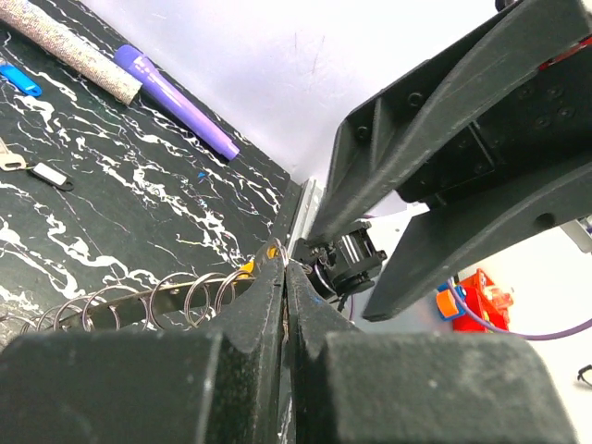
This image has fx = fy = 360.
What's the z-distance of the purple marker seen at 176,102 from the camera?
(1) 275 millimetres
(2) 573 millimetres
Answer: (2) 573 millimetres
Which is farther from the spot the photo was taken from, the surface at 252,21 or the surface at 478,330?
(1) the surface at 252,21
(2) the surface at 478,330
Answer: (2) the surface at 478,330
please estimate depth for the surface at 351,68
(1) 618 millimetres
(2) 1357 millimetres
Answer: (1) 618 millimetres
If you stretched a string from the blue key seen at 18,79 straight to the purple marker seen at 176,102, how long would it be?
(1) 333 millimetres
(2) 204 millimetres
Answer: (2) 204 millimetres
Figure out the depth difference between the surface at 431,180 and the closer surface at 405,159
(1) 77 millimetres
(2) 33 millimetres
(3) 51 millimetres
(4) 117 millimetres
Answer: (3) 51 millimetres
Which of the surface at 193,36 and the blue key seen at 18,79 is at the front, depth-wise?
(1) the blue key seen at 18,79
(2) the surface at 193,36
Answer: (1) the blue key seen at 18,79
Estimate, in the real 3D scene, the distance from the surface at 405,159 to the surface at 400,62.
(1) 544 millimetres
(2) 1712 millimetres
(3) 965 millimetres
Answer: (1) 544 millimetres
